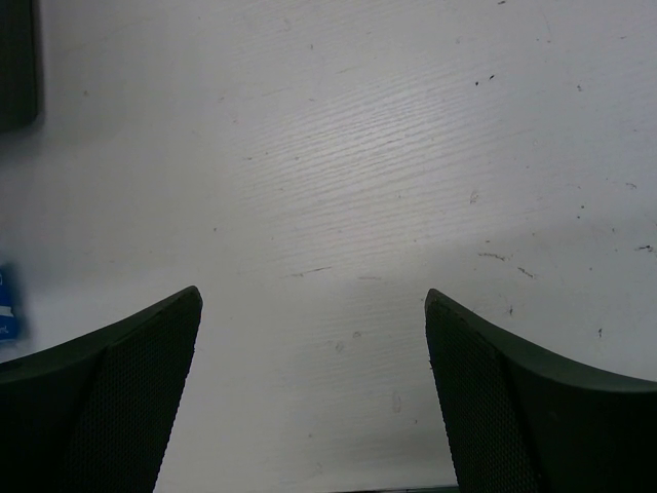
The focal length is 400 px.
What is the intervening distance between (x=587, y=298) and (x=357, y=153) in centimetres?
17.1

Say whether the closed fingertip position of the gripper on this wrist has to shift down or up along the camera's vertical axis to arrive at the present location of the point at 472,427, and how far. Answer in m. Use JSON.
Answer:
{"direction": "down", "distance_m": 0.026}

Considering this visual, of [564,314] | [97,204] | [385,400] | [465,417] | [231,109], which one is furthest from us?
[97,204]

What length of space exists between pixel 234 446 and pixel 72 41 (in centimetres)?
36.2

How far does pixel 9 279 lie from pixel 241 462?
0.267m

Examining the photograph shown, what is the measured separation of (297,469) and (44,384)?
26.1cm

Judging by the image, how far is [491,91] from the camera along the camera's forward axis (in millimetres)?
254

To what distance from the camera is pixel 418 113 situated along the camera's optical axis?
26.6 cm

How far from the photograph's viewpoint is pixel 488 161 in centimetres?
25.5

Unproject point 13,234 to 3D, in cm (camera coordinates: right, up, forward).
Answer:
(-28.4, 1.6, 35.9)

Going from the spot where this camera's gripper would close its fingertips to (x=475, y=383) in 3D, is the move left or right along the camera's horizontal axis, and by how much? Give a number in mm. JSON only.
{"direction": "right", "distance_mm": 42}

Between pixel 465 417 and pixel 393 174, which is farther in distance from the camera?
pixel 393 174

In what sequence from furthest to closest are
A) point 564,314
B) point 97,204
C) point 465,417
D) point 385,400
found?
point 97,204, point 385,400, point 564,314, point 465,417

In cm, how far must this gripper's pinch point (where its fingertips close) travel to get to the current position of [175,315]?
4.9

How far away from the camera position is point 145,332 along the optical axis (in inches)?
4.11

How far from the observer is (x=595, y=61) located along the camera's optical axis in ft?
0.783

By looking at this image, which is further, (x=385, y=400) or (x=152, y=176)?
(x=152, y=176)

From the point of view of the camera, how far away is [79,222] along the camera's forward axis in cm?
34.0

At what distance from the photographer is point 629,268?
0.235 m

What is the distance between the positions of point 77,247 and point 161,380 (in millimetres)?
283

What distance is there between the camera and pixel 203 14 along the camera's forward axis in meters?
0.308

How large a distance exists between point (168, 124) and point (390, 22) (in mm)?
183

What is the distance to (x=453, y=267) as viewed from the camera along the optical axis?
261 millimetres

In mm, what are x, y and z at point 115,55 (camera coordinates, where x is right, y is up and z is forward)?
(-177, 163, 329)

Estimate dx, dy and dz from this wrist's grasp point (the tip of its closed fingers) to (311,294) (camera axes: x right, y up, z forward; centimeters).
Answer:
(-0.6, -1.3, 13.7)

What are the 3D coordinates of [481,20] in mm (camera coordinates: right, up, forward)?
(98, 149, 255)

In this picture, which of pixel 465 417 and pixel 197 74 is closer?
pixel 465 417
